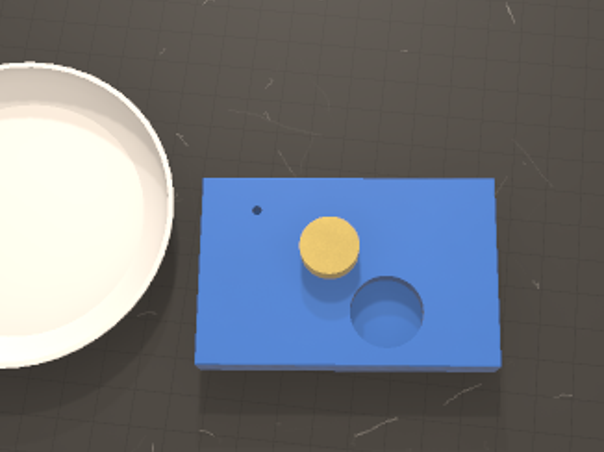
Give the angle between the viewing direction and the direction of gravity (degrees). 18
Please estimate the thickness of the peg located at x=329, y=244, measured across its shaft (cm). 2.8
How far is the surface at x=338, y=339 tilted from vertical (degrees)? 90
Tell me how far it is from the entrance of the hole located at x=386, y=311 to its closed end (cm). 0.8
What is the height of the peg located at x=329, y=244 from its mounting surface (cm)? 0.9
